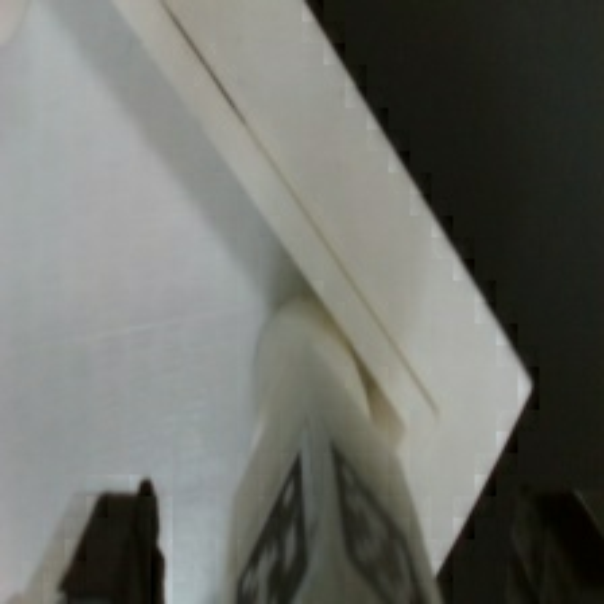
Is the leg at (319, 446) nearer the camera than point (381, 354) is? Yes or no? yes
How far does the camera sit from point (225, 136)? 4.0 inches
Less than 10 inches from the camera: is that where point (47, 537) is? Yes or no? yes
